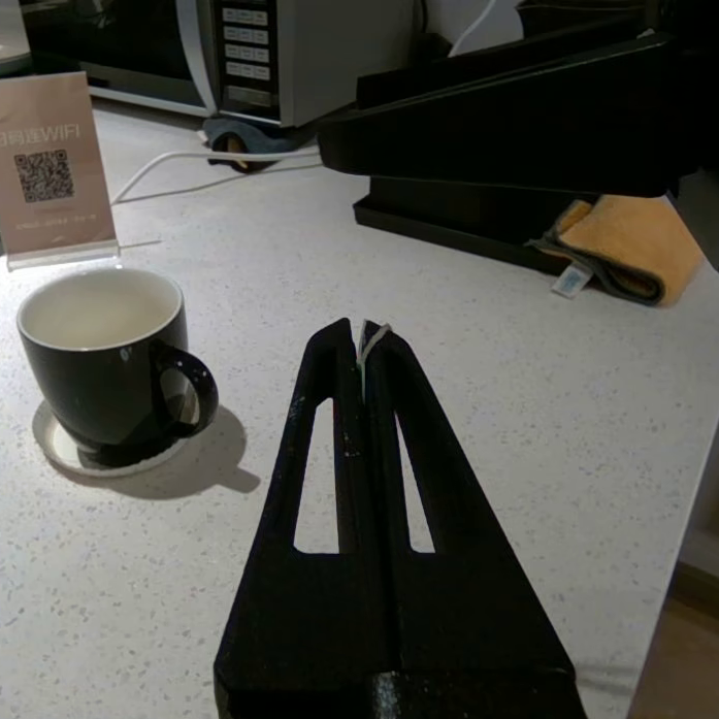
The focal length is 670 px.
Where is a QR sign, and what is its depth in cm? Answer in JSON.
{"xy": [43, 166], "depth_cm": 57.2}
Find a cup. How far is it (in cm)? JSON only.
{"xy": [103, 323], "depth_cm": 41.0}
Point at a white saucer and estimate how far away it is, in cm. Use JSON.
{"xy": [71, 457], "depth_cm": 41.5}
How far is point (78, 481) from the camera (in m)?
0.400
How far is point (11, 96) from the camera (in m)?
0.533
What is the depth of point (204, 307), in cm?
55.1
